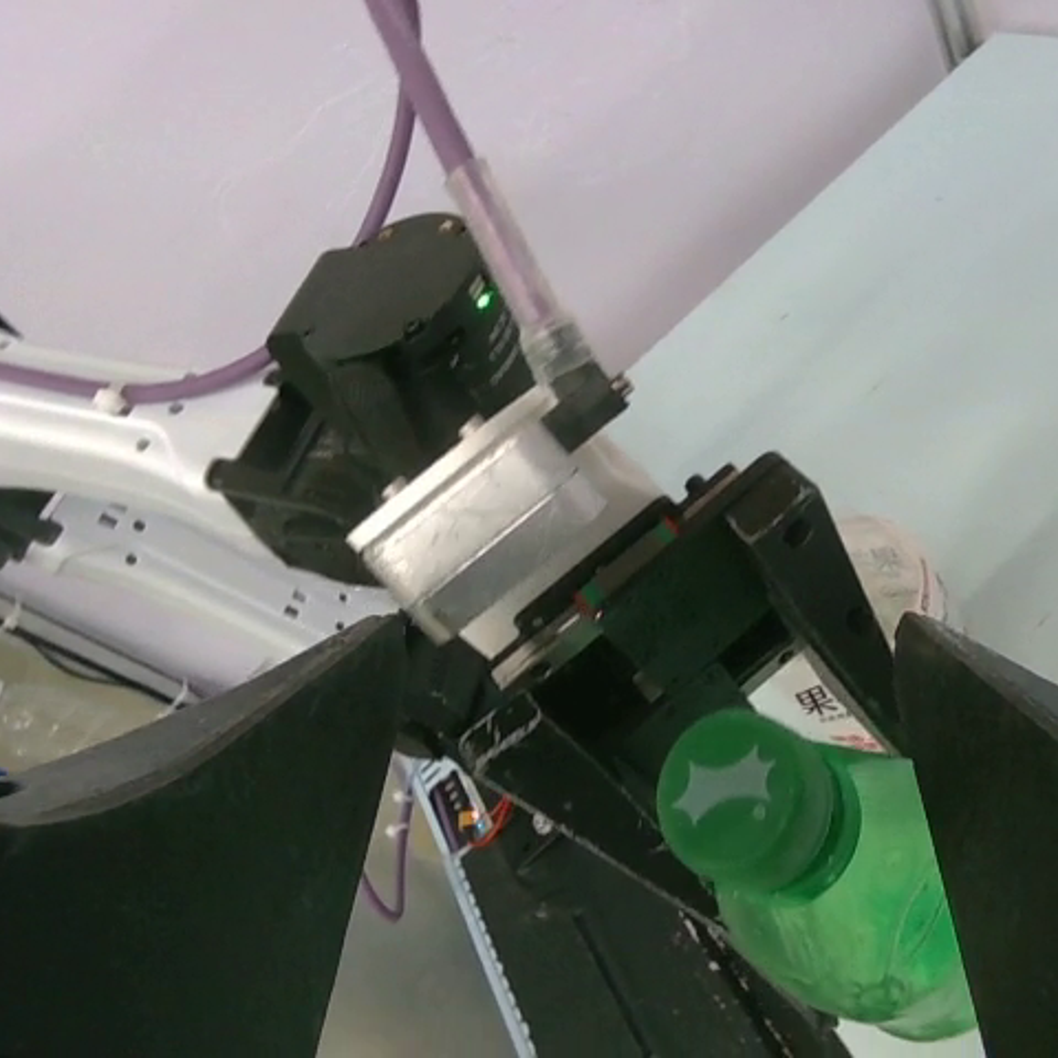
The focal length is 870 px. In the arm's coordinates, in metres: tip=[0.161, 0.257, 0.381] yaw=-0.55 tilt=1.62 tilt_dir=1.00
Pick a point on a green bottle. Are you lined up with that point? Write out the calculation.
Green bottle: at (807, 836)
Going straight down, the gripper lands at: (1052, 1044)
Offset right in the image ≈ 0.015 m, ignoring height (the point only appears left of the landing spot because of the viewpoint)
Offset up in the image ≈ -0.030 m, ignoring height (the point only appears above the landing spot because of the viewpoint)
Image right, in the arm's axes = (cos(yaw), sin(yaw)) = (cos(-0.55), sin(-0.55)) = (0.853, -0.523)
Image up, in the arm's axes = (-sin(yaw), cos(yaw)) = (0.523, 0.853)
Move = offset right × image right + offset up × image up = 0.015 × (0.853, -0.523) + (-0.030) × (0.523, 0.853) = (-0.003, -0.033) m
New position = tip + move = (0.161, 0.257) + (-0.003, -0.033) = (0.158, 0.224) m
Length of the move = √((-0.003)² + (-0.033)²) = 0.033 m
Lined up (within 0.02 m)? 0.033 ≥ 0.02, so no
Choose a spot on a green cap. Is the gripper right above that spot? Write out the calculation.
Green cap: at (748, 792)
Going straight down, the gripper lands at: (1052, 1044)
Offset right in the image ≈ 0.007 m, ignoring height (the point only appears left of the landing spot because of the viewpoint)
Offset up in the image ≈ -0.024 m, ignoring height (the point only appears above the landing spot because of the viewpoint)
Image right, in the arm's axes = (cos(yaw), sin(yaw)) = (cos(-0.55), sin(-0.55)) = (0.853, -0.523)
Image up, in the arm's axes = (-sin(yaw), cos(yaw)) = (0.523, 0.853)
Move = offset right × image right + offset up × image up = 0.007 × (0.853, -0.523) + (-0.024) × (0.523, 0.853) = (-0.007, -0.024) m
New position = tip + move = (0.161, 0.257) + (-0.007, -0.024) = (0.154, 0.233) m
Length of the move = √((-0.007)² + (-0.024)²) = 0.025 m
Lined up (within 0.02 m)? 0.025 ≥ 0.02, so no
